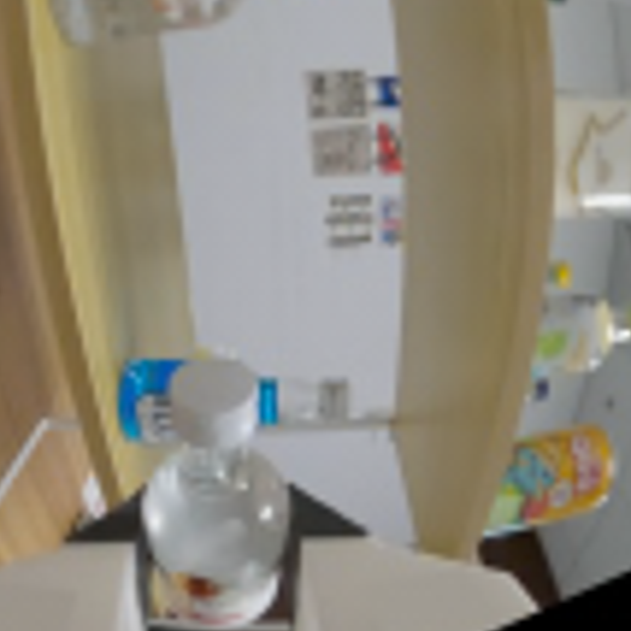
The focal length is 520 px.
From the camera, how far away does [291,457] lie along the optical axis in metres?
2.59

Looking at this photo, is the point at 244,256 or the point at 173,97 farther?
the point at 244,256

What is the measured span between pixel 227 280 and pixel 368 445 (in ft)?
3.73

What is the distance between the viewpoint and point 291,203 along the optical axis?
2011 mm

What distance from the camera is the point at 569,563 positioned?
8.538 ft

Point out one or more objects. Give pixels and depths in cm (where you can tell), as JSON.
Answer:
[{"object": "white cap", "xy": [221, 403]}, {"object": "blue bottle", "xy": [168, 392]}, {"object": "yellow can", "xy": [557, 468], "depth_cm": 25.3}, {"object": "small clear bottle", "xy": [215, 527]}, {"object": "two-level wooden shelf", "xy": [73, 173], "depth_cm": 16.5}]

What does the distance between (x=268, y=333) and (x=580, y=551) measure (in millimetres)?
2318

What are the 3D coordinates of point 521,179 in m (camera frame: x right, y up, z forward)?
(0.074, 0.044, 0.166)

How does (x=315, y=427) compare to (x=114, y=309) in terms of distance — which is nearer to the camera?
(x=114, y=309)

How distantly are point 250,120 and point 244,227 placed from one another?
43.0 cm

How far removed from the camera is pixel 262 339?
7.459 ft

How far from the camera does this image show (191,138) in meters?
1.87

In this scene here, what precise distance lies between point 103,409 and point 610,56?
2486 mm

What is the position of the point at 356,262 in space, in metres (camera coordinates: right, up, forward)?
(0.176, 0.215, 2.141)

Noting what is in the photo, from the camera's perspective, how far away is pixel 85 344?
176 mm

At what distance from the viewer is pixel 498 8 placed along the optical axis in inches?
5.95

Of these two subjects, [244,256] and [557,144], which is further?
[244,256]

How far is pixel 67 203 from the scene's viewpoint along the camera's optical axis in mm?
160
